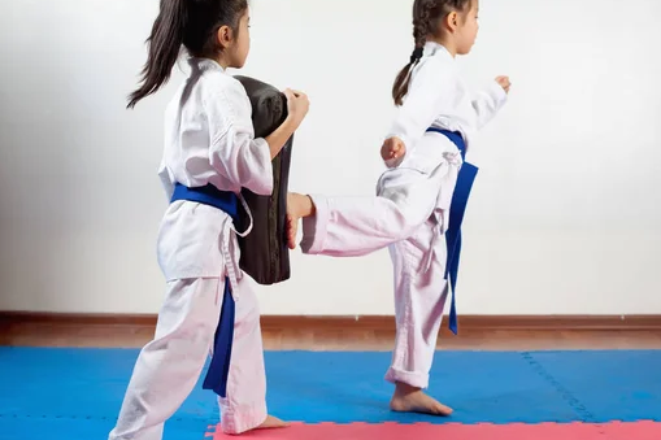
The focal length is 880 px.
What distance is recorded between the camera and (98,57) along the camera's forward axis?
5.08 metres

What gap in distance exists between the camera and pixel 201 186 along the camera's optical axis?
2578 millimetres

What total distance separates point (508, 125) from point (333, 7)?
3.96 ft

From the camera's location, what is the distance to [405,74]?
11.3 ft

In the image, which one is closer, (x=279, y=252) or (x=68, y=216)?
(x=279, y=252)

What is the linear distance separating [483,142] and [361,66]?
0.82 m

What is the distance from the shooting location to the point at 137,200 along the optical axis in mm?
5118

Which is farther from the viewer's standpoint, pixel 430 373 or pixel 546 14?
pixel 546 14

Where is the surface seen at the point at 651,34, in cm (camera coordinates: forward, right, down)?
(507, 185, -107)

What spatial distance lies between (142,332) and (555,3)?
300 centimetres

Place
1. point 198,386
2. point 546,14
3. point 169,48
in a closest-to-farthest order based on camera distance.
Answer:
1. point 169,48
2. point 198,386
3. point 546,14

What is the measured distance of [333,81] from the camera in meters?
5.04

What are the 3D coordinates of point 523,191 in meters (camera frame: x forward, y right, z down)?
(5.11, 1.12, -0.17)

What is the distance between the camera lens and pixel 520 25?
198 inches

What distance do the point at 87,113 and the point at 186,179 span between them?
9.01 feet

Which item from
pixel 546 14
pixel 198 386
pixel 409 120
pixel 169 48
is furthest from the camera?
pixel 546 14

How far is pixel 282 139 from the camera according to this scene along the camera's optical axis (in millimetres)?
2574

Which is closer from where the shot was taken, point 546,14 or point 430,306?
point 430,306

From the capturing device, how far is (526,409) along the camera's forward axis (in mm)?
3462

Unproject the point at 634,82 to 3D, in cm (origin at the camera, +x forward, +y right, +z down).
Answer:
(509, 176, -80)

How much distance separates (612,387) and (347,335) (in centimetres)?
160

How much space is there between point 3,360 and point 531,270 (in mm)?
2909

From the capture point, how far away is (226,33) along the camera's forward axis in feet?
8.55
